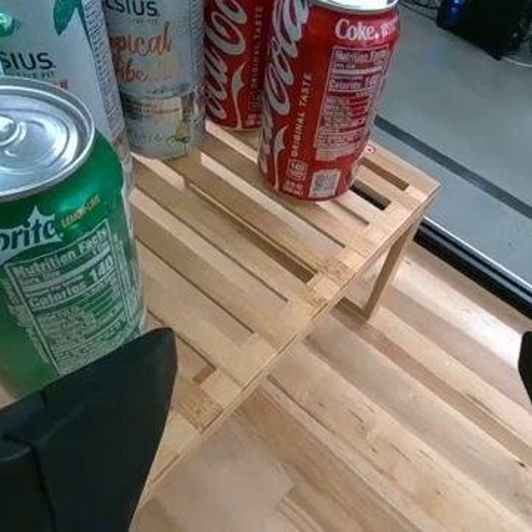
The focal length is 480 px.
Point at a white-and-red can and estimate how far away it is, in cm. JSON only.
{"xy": [330, 52], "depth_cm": 22.2}
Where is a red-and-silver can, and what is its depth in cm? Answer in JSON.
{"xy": [228, 30], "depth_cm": 27.4}
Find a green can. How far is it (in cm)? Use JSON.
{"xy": [2, 216], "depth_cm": 12.1}
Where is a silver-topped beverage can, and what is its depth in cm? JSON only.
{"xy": [155, 27], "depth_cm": 23.8}
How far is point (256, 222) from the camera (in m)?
0.291
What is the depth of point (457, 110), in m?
2.281
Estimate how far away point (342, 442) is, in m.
0.388
